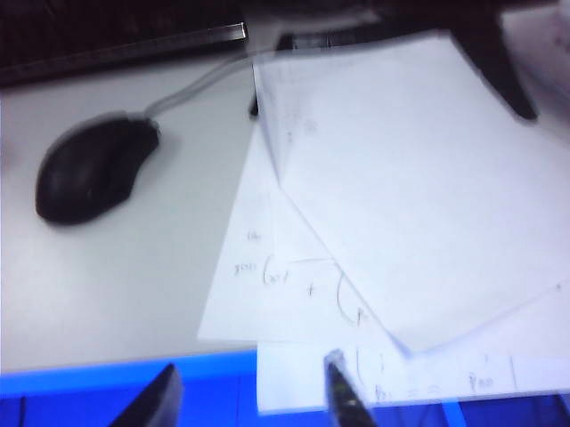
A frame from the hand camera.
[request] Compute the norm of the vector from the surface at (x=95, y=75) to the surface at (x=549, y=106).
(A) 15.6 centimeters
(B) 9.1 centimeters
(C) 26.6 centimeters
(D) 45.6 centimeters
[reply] D
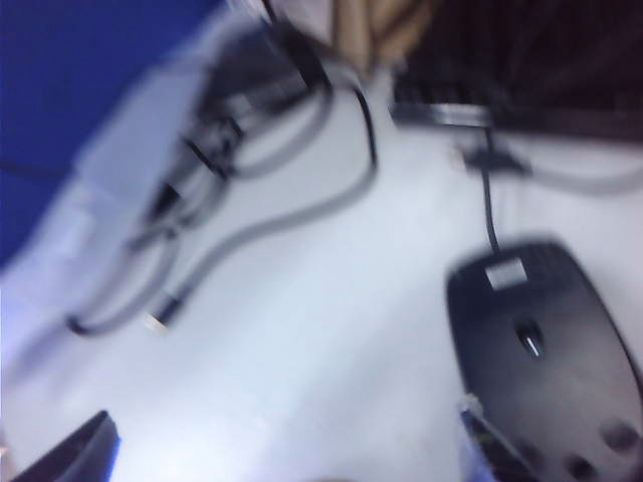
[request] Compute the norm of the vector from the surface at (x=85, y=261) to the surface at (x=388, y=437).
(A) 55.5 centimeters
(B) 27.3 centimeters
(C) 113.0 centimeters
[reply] B
